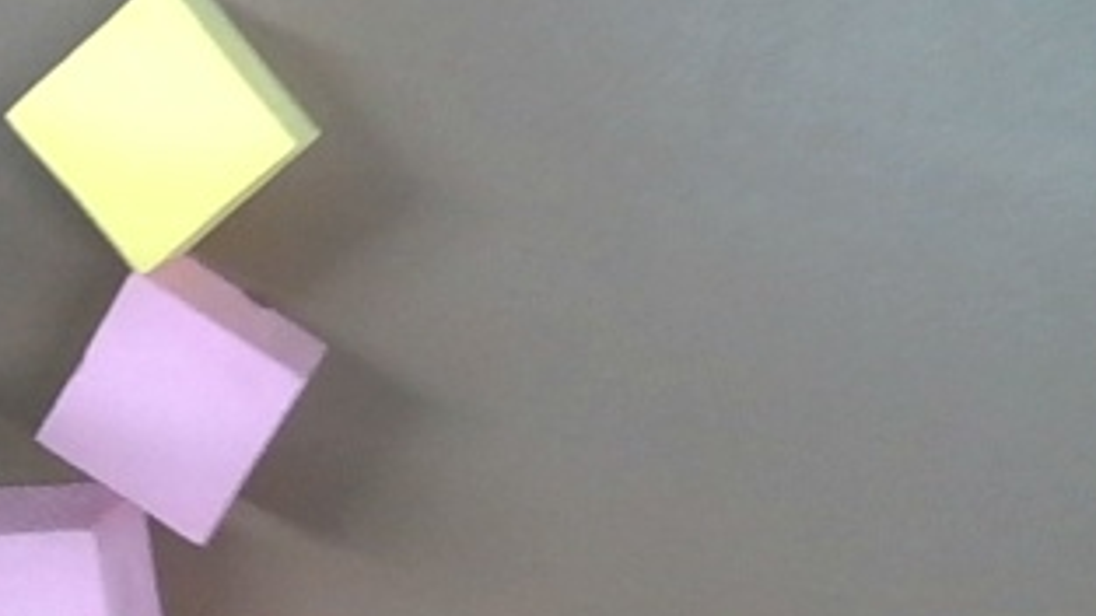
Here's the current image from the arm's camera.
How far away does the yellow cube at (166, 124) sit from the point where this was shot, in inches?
14.8 inches

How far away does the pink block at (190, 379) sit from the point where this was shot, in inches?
15.6 inches

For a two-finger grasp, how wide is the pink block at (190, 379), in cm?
5.8 centimetres

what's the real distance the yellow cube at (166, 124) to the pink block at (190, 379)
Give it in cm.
7.3 centimetres

